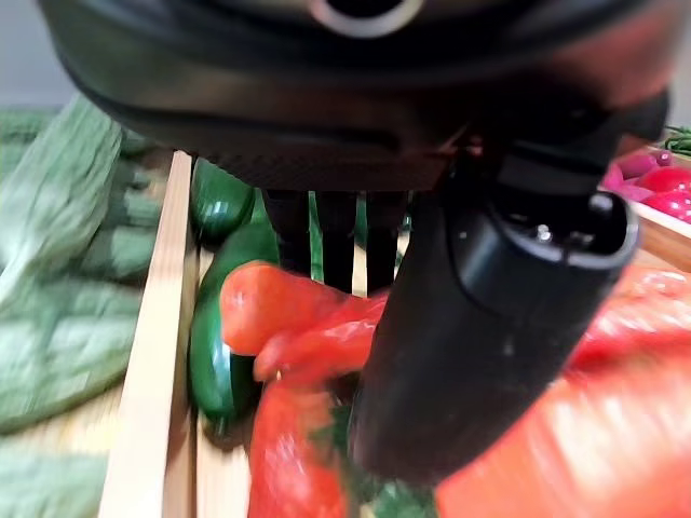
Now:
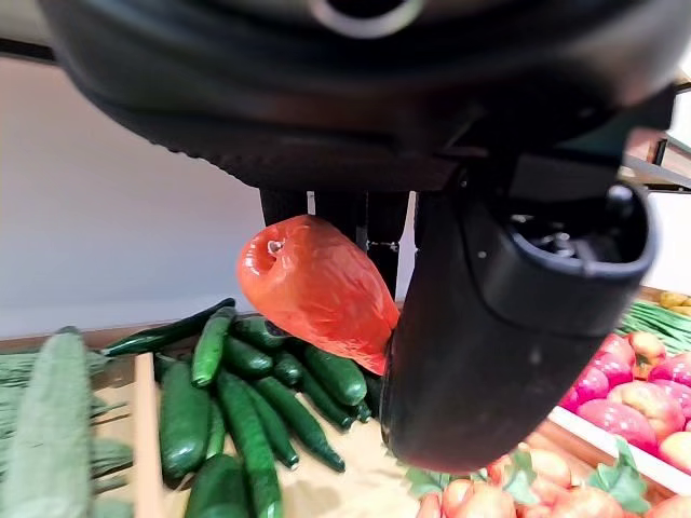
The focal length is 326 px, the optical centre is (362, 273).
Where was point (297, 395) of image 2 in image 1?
hidden
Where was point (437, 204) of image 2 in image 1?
on the gripper
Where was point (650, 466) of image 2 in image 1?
out of view
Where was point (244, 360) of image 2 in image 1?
hidden
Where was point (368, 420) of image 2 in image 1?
hidden
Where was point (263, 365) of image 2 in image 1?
hidden
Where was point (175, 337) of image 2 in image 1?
hidden
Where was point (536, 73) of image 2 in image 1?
on the gripper
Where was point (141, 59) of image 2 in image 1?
on the gripper
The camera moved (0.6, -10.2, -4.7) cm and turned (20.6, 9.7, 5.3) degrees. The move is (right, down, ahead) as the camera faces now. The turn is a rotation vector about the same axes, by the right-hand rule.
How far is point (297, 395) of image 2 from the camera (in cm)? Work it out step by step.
Match in image 1: hidden, so can't triangulate
Depth by eye ≈ 42.0 cm
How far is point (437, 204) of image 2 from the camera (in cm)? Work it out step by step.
Match in image 1: it moves with the camera, so can't triangulate
Depth by eye ≈ 6.3 cm
